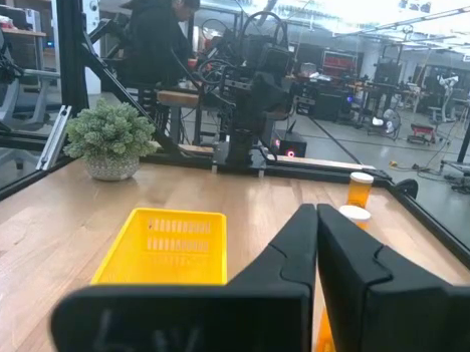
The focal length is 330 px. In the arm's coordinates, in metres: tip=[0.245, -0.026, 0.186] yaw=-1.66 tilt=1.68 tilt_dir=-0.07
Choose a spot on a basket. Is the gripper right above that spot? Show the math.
Basket: at (169, 247)
Spot straight below the gripper: below the image
Gap right in the image ~ -0.131 m
Gap up in the image ~ 0.270 m
Image right, in the arm's axes = (cos(yaw), sin(yaw)) = (cos(-1.66), sin(-1.66)) = (-0.089, -0.996)
Image up, in the arm's axes = (-sin(yaw), cos(yaw)) = (0.996, -0.089)
Move = gap right * image right + gap up * image up = -0.131 * (-0.089, -0.996) + 0.270 * (0.996, -0.089) = (0.281, 0.106) m
Target = tip + move = (0.245, -0.026) + (0.281, 0.106) = (0.526, 0.080) m
Length of the move = sqrt(0.281**2 + 0.106**2) = 0.300 m
Lined up (within 0.02 m)? 0.300 >= 0.02, so no
